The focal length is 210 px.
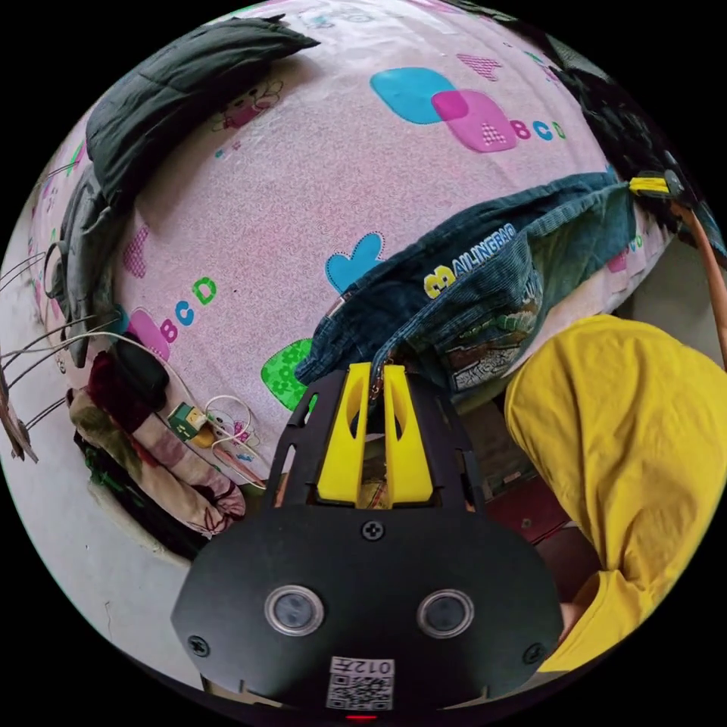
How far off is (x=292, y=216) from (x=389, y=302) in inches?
6.33

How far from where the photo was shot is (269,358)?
0.30m

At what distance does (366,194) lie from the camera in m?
0.20

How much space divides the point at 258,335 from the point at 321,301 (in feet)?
0.35

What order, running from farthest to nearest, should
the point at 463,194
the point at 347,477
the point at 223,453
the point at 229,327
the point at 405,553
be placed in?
the point at 223,453 → the point at 229,327 → the point at 463,194 → the point at 347,477 → the point at 405,553

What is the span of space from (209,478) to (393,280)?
600 millimetres

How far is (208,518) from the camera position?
34.6 centimetres

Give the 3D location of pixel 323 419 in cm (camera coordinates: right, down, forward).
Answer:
(-1.8, 2.0, 8.6)

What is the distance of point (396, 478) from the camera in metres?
0.07

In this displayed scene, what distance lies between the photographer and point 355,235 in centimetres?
22.5

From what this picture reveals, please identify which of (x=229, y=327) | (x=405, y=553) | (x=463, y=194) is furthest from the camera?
(x=229, y=327)

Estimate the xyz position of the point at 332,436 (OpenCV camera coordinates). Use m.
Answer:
(-0.014, 0.026, 0.080)

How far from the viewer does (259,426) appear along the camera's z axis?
14.54 inches

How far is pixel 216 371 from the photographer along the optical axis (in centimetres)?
30.5

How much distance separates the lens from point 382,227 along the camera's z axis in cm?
22.2

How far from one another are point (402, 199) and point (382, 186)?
0.096ft

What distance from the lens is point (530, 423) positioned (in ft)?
1.08

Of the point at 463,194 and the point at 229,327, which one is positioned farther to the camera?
the point at 229,327

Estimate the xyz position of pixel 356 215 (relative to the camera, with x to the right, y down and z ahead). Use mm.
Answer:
(-14, -184, 213)

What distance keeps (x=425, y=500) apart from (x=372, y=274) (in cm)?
23.7

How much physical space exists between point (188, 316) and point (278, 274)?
17.0 centimetres

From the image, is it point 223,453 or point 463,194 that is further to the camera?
point 223,453
